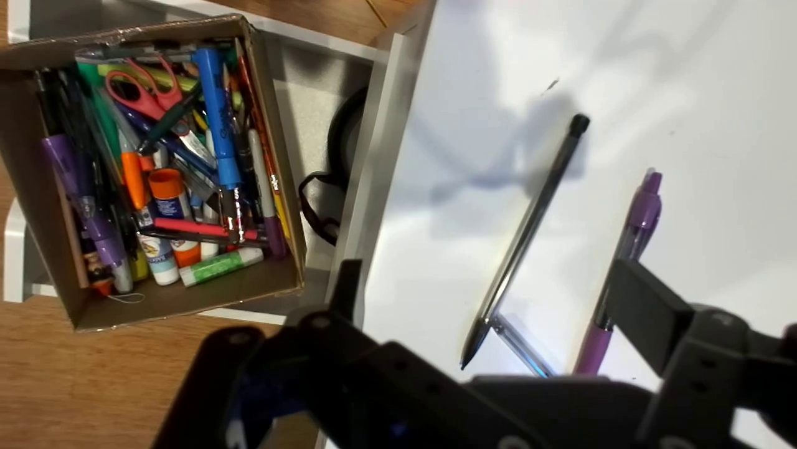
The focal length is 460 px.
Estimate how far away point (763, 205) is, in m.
0.252
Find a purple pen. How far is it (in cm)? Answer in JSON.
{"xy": [646, 203], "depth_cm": 23.4}
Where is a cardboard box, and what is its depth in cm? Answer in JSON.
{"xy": [272, 278], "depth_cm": 44.5}
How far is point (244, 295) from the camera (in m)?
0.423
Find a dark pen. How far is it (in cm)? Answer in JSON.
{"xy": [535, 212], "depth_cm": 23.0}
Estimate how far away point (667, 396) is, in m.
0.080
